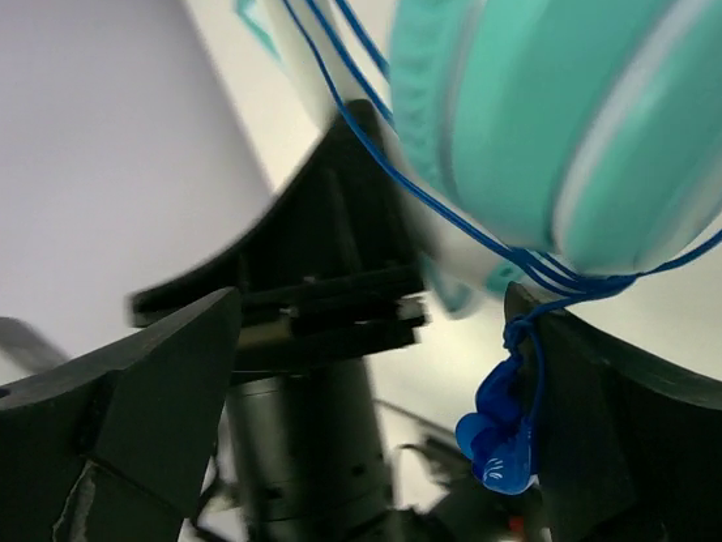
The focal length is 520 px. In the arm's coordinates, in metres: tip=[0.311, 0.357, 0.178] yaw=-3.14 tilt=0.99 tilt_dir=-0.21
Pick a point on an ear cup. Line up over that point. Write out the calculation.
Ear cup: pixel (598, 86)
Where the gripper would land: (669, 151)
Error right in the picture ≈ 0.045 m (measured in the arm's xy plane; from this camera angle, the point appears left of the landing spot)
Error up in the picture ≈ 0.077 m
Picture right, in the arm's axes = (cos(yaw), sin(yaw)) = (cos(-3.14), sin(-3.14)) = (-1.000, -0.002)
Picture up, in the arm's axes = (-sin(yaw), cos(yaw)) = (0.002, -1.000)
Move = error right × picture right + error up × picture up = 0.045 × (-1.000, -0.002) + 0.077 × (0.002, -1.000) = (-0.045, -0.077) m
New position = tip + move = (0.311, 0.357) + (-0.045, -0.077) = (0.266, 0.280) m
Distance to move = √((-0.045)² + (-0.077)²) = 0.089 m
Already lined up (within 0.02 m)? 0.089 ≥ 0.02, so no
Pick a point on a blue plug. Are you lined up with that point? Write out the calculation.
Blue plug: pixel (499, 439)
Where the gripper would land: (669, 151)
Error right in the picture ≈ 0.051 m (measured in the arm's xy plane; from this camera angle, the point appears left of the landing spot)
Error up in the picture ≈ -0.004 m
Picture right, in the arm's axes = (cos(yaw), sin(yaw)) = (cos(-3.14), sin(-3.14)) = (-1.000, -0.002)
Picture up, in the arm's axes = (-sin(yaw), cos(yaw)) = (0.002, -1.000)
Move = error right × picture right + error up × picture up = 0.051 × (-1.000, -0.002) + (-0.004) × (0.002, -1.000) = (-0.051, 0.004) m
New position = tip + move = (0.311, 0.357) + (-0.051, 0.004) = (0.260, 0.361) m
Distance to move = √((-0.051)² + 0.004²) = 0.051 m
Lined up (within 0.02 m)? 0.051 ≥ 0.02, so no
